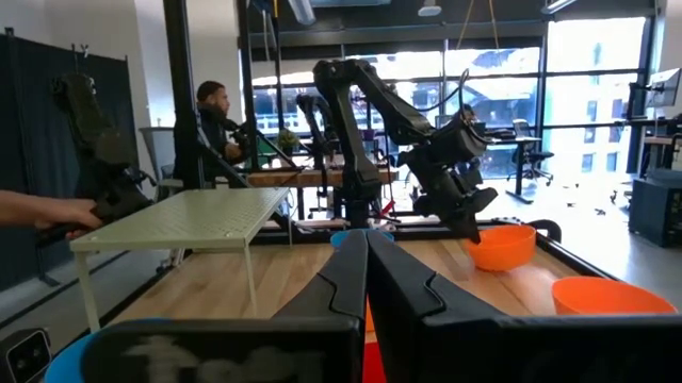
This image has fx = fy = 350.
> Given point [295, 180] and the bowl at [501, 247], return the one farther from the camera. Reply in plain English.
Point [295, 180], by depth.
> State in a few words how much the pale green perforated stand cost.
Can't tell from the photo.
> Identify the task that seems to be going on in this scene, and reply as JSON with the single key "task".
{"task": "using robot arms to handle bowls on a table"}
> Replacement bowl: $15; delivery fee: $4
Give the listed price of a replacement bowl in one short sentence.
A replacement bowl costs $15.
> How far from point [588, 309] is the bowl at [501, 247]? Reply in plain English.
Looks like 0.5 ft.
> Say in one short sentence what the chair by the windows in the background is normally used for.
It is normally used for sitting on, such as at a desk.
